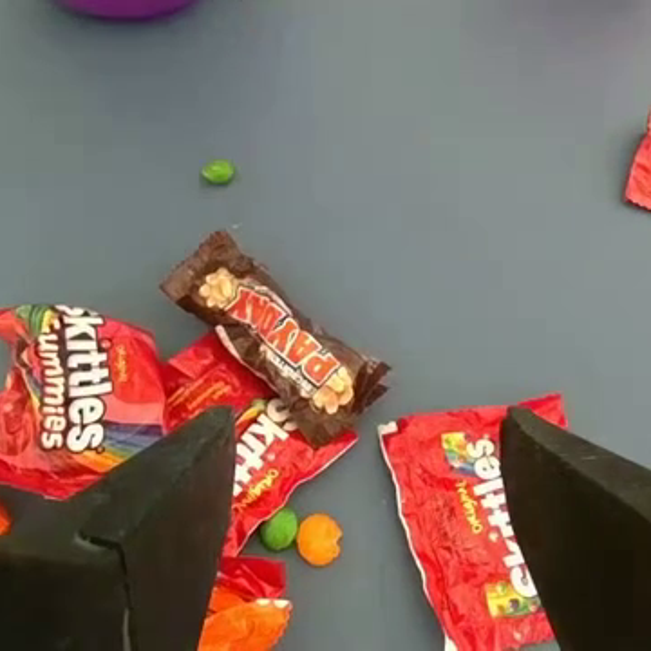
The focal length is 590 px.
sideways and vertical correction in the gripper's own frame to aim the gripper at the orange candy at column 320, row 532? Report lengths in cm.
Go 1.0cm left and 8.0cm down.
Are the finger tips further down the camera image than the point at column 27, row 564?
No.
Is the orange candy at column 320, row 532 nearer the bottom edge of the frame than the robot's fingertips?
Yes.
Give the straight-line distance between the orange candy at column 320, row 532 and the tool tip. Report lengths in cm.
The gap is 10.5cm.
